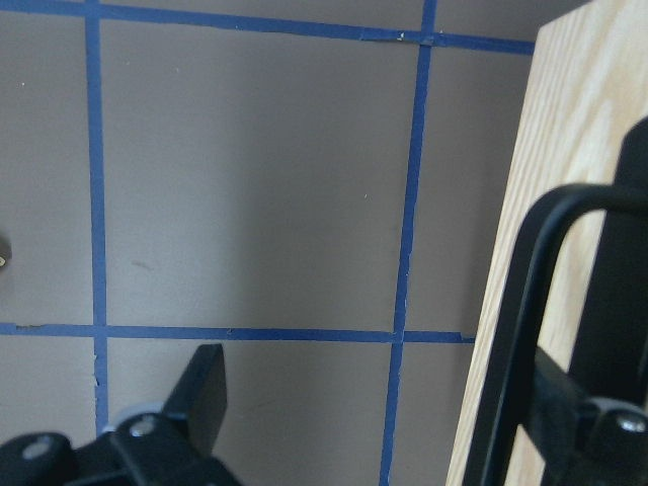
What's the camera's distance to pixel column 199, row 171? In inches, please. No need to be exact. 14 in
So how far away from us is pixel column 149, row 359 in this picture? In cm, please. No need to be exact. 38 cm
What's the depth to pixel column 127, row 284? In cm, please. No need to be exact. 37 cm
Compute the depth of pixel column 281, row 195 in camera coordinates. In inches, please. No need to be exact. 15 in
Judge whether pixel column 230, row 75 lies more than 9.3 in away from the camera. yes
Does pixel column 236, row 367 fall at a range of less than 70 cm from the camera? yes
